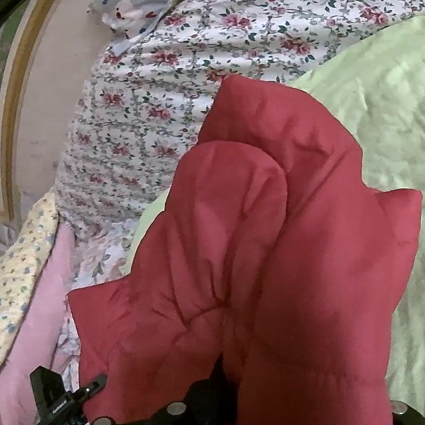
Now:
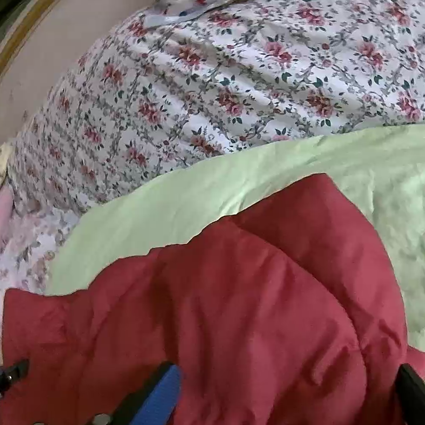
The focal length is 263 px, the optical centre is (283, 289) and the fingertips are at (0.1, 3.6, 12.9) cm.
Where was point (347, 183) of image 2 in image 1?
[340, 97]
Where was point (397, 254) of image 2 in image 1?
[396, 133]
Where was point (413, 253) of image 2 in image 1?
[409, 128]
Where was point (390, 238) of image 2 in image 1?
[385, 124]
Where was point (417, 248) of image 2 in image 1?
[412, 122]
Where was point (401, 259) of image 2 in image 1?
[400, 136]
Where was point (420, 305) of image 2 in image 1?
out of view
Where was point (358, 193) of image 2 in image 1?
[351, 100]
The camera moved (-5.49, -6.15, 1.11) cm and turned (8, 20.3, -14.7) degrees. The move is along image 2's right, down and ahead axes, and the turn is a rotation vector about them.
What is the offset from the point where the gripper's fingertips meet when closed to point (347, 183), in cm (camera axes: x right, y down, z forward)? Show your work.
In image 1: (340, 97)
Lens distortion: too large to triangulate
Estimated depth ~ 30.9 cm
Right of the camera ~ 8.1 cm
Down from the camera ~ -13.5 cm
From the fingertips = (right, down, depth) - fingertips = (8.1, -13.5, 30.9) - (0.1, 3.6, 12.9) = (8.0, -17.1, 18.0) cm
Would the fingertips close on that exact spot? no
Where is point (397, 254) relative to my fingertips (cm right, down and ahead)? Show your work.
In image 1: (396, 133)
Lens distortion: too large to triangulate
Estimated depth ~ 24.0 cm
Right of the camera ~ 11.3 cm
Down from the camera ~ -3.5 cm
From the fingertips = (right, down, depth) - fingertips = (11.3, -3.5, 24.0) - (0.1, 3.6, 12.9) = (11.2, -7.1, 11.1) cm
Would the fingertips close on that exact spot? no
